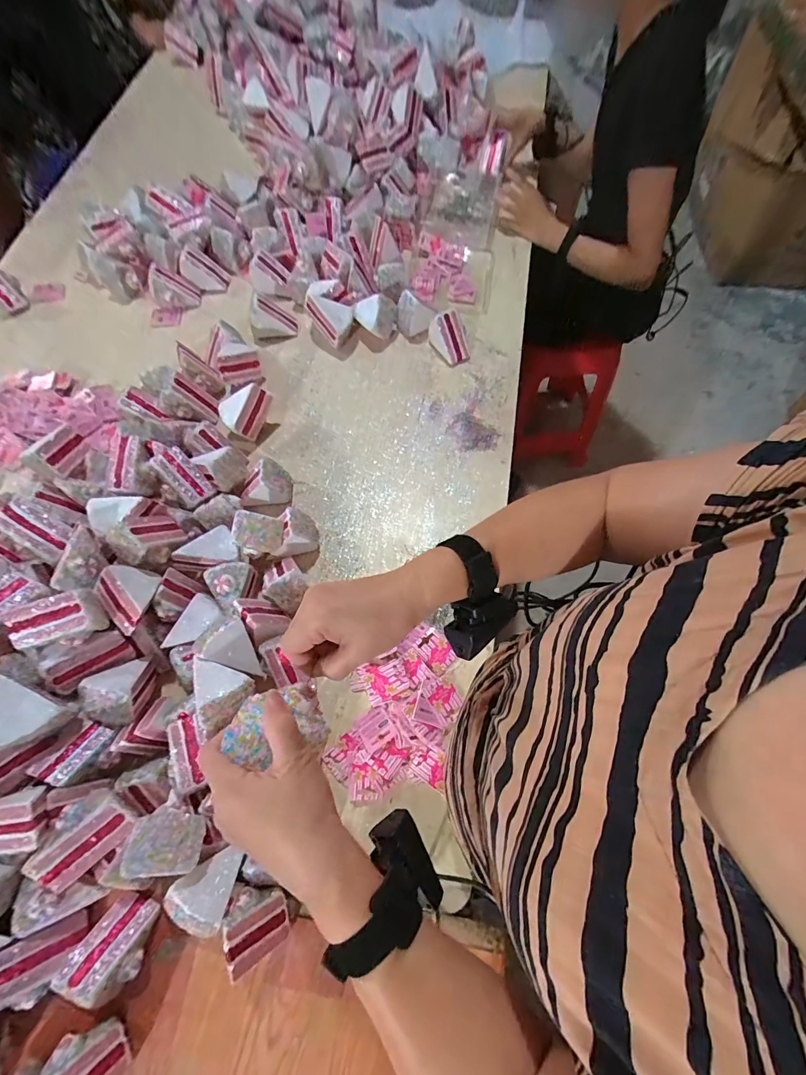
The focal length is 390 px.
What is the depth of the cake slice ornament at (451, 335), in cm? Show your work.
Endpoints: (439, 313), (457, 366)
Real size ≈ 10.8 cm
Size in the image = √((457 − 439)² + (366 − 313)²) = 56 px
Depth = focal length × real size / size in the image = 390 × 10.8 / 56 = 75.2 cm
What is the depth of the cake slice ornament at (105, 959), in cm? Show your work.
Endpoints: (156, 901), (69, 1003)
Real size ≈ 14.7 cm
Size in the image = √((156 − 69)² + (1003 − 901)²) = 134 px
Depth = focal length × real size / size in the image = 390 × 14.7 / 134 = 42.8 cm
